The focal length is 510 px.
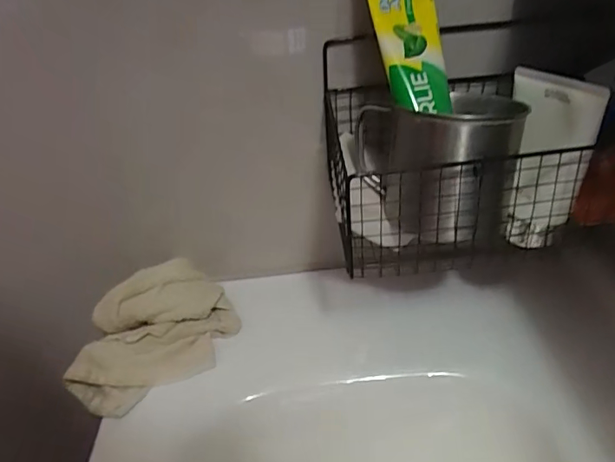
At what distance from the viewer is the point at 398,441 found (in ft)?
1.424

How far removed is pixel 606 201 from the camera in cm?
39.0

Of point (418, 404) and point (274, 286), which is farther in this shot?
point (274, 286)

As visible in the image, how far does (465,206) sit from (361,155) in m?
0.116

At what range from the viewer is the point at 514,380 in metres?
0.428

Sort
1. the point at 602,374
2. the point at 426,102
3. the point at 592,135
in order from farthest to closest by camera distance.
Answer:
the point at 602,374 → the point at 426,102 → the point at 592,135

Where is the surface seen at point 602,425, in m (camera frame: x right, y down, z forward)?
(0.230, 0.151, 0.398)

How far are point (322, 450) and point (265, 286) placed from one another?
177mm

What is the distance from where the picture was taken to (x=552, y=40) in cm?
45.3

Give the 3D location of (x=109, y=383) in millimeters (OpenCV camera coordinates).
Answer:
(-168, 130, 435)

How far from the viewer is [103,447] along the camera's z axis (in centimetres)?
41.4

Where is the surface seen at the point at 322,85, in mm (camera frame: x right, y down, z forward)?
(12, -122, 428)

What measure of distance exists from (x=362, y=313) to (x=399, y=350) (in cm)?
5.7

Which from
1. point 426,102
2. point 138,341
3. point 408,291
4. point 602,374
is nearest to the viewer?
point 426,102

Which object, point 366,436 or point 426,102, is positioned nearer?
point 426,102

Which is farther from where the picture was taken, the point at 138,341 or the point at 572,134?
the point at 138,341

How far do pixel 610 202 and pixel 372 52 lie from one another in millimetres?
224

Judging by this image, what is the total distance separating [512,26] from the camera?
0.437 m

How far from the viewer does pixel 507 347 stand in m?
0.437

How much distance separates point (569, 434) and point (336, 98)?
1.098 feet

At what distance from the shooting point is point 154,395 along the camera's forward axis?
1.423 ft

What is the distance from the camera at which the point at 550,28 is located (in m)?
0.441

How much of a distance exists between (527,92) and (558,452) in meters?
0.281
